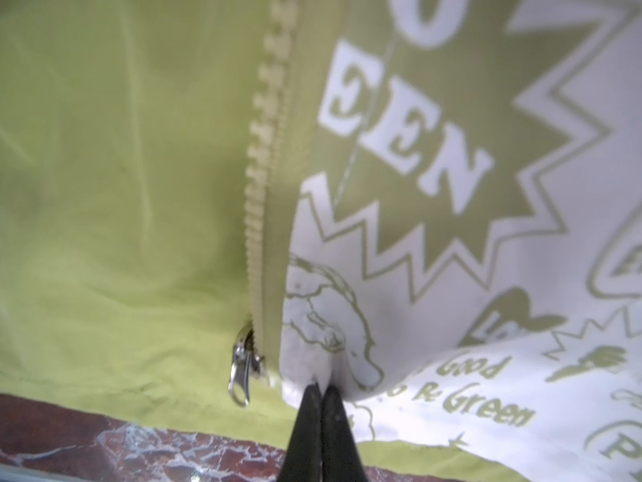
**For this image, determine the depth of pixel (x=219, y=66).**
Around 0.069m

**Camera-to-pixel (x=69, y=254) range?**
Around 0.094m

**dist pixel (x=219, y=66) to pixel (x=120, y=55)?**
Around 0.026m

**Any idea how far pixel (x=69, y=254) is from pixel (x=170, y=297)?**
Around 0.036m

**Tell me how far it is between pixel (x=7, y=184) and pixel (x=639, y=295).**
Around 0.194m

